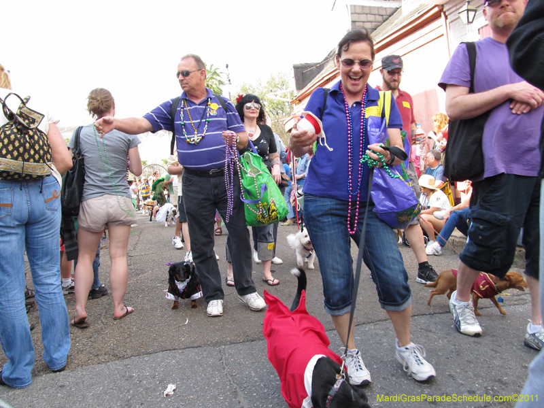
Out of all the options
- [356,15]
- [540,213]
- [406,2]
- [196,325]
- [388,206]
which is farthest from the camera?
[356,15]

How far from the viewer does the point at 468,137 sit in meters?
2.43

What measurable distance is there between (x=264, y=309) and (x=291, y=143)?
6.20ft

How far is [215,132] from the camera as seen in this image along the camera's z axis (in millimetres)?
3238

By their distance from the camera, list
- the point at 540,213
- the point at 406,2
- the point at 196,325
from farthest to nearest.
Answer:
the point at 406,2
the point at 196,325
the point at 540,213

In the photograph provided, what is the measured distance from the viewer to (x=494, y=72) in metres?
2.34

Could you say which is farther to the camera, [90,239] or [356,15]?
[356,15]

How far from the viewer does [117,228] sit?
3.42m

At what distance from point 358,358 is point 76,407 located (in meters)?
1.65

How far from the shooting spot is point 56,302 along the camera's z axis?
2559 millimetres

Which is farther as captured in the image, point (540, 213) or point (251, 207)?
point (251, 207)

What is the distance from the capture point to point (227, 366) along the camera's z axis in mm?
2477

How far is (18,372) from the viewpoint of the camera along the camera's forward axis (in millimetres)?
2342

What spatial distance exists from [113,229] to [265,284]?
184cm

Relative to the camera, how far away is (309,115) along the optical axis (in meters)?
2.08

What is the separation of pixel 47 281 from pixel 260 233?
2.33m

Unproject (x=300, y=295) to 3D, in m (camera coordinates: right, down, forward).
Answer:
(0.18, 0.58, 2.37)

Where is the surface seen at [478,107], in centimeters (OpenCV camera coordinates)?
(129, -60, 231)

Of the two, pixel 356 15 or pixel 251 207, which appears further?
pixel 356 15

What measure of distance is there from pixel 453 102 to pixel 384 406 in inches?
74.4

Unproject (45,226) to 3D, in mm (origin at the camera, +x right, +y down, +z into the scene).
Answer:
(-1540, 150, 2516)

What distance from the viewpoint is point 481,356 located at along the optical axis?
2.44 m

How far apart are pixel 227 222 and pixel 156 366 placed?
1375mm
